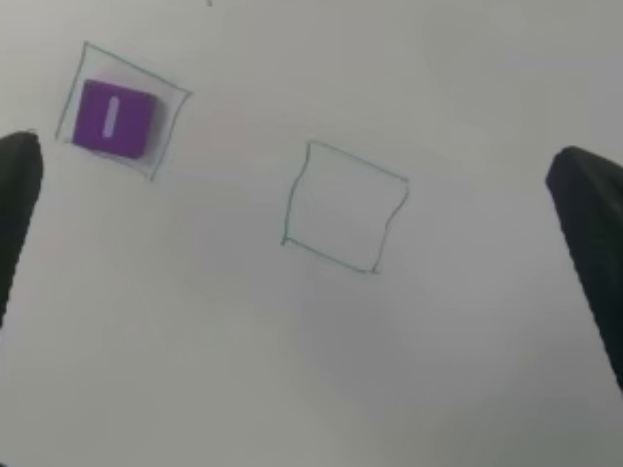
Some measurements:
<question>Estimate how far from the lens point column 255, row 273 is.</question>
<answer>Estimated at 32.8 centimeters.</answer>
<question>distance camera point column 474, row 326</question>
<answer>34.1 centimeters, roughly.</answer>
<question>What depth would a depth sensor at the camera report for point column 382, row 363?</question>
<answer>I'd say 34.1 centimeters.</answer>
